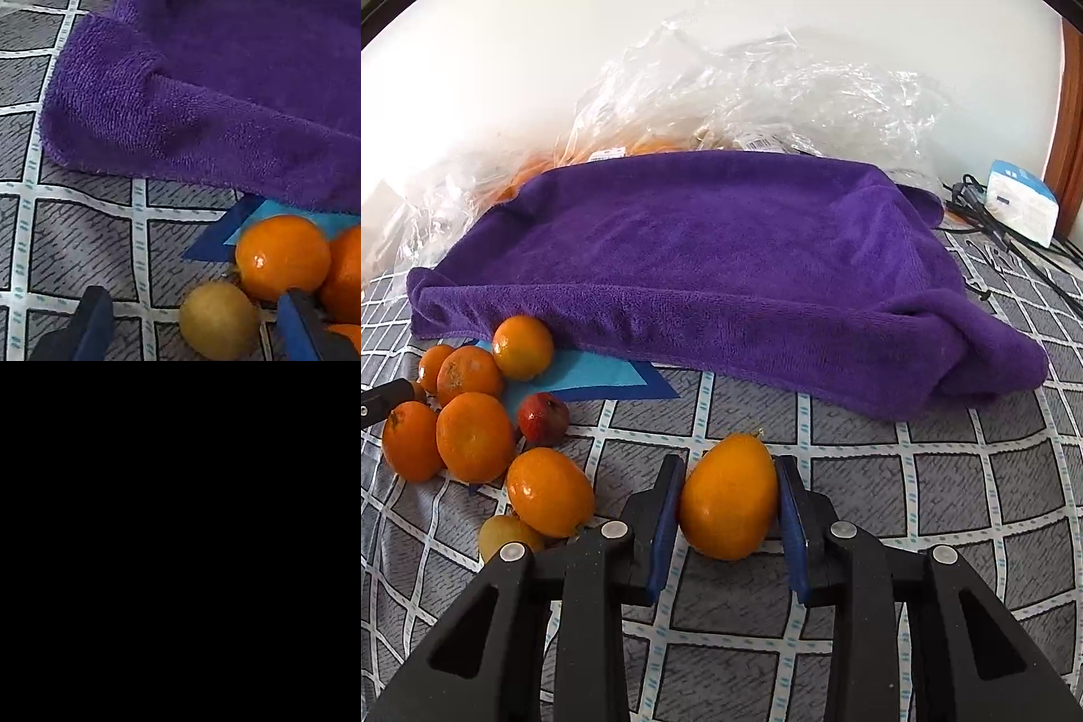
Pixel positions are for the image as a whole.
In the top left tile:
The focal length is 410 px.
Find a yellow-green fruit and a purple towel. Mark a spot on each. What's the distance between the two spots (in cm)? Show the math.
Yellow-green fruit: at (220, 321), depth ≈ 11.6 cm
Purple towel: at (269, 77), depth ≈ 21.8 cm
Gap across the image ≈ 10.7 cm
Depth gap = 21.8 − 11.6 = 10.2 cm
Straight-line distance = √(gap across the image² + depth gap²) = √(10.7² + 10.2²) = 14.8 cm
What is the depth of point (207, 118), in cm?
14.1
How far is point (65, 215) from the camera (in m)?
0.13
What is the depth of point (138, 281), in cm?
13.2
